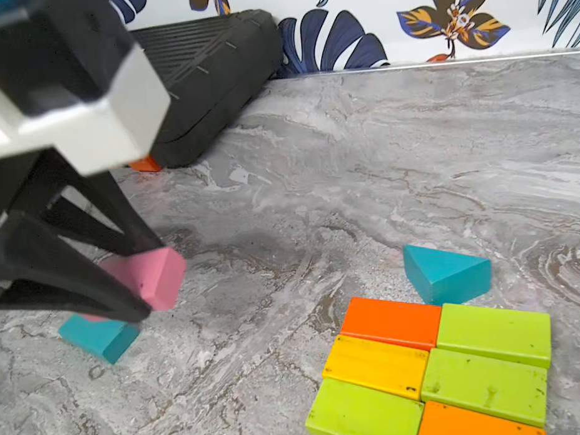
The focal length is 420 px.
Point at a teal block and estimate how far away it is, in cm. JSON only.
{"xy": [450, 277], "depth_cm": 26.2}
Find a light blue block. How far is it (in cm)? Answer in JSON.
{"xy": [104, 337], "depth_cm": 31.4}
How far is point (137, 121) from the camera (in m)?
0.15
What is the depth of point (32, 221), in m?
0.19
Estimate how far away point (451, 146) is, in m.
0.41
